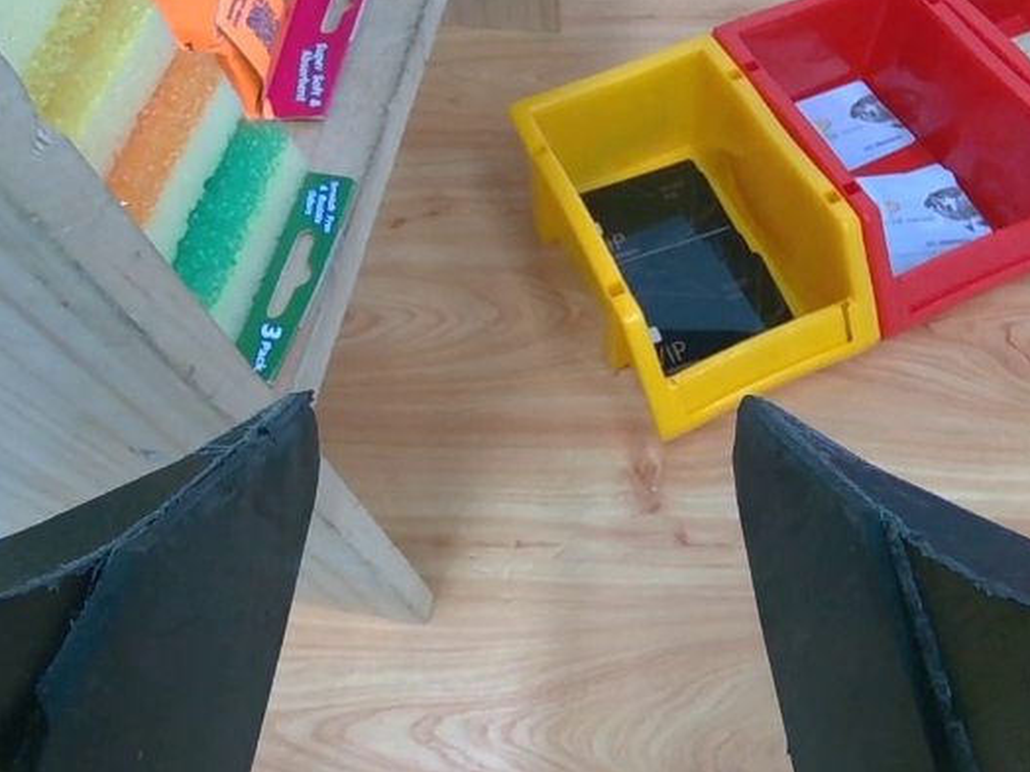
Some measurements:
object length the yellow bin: 18.1cm
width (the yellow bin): 12.2cm
